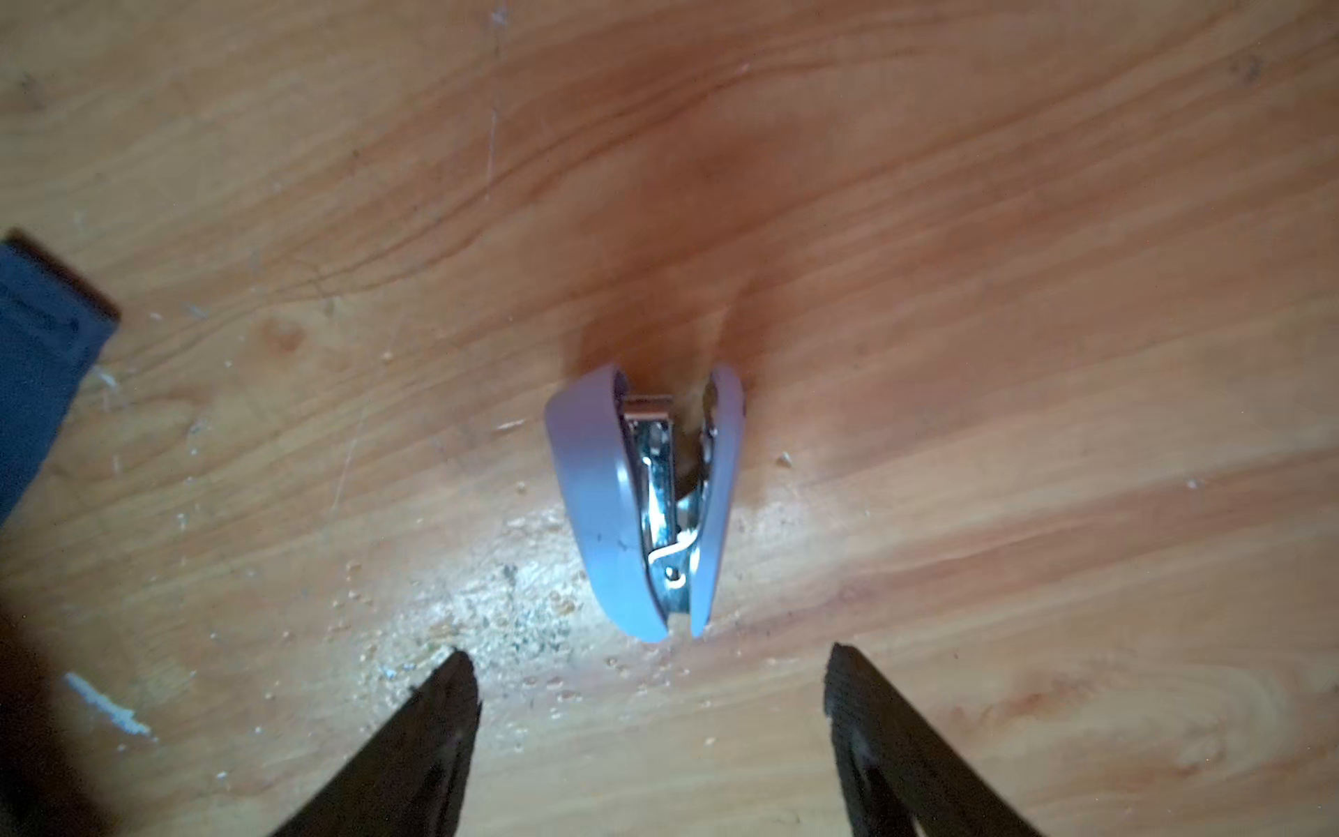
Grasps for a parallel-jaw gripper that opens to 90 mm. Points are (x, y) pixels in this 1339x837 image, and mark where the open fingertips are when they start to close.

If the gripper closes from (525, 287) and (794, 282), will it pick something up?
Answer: No

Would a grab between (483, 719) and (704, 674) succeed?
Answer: No

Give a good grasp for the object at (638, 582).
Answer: [[528, 481], [764, 495]]

